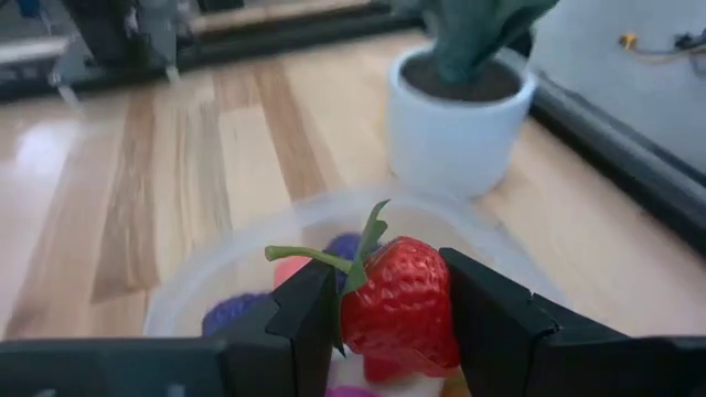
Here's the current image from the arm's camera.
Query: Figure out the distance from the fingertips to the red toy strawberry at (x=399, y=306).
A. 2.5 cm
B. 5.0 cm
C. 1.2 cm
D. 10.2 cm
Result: A. 2.5 cm
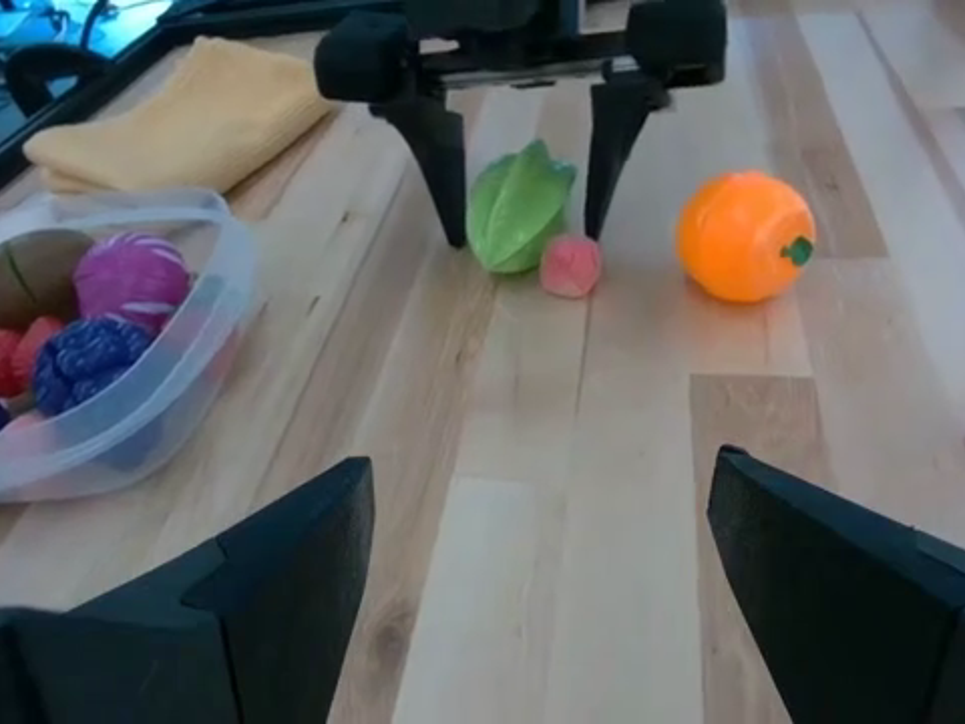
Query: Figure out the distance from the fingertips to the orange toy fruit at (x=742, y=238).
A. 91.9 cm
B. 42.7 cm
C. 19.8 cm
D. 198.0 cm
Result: C. 19.8 cm
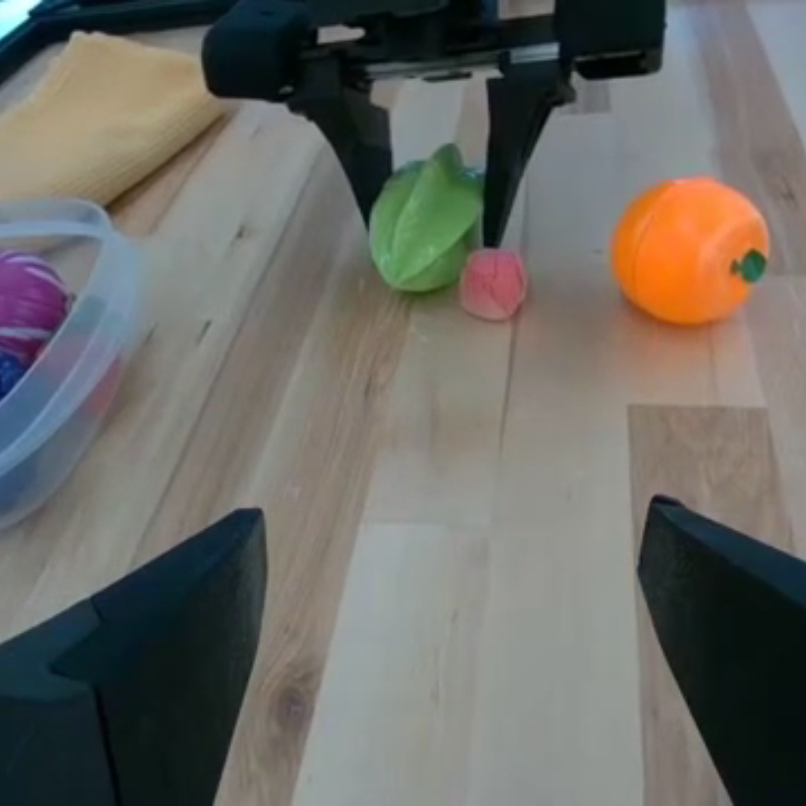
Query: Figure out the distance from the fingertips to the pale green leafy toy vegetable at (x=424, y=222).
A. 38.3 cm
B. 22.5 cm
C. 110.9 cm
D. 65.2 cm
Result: B. 22.5 cm
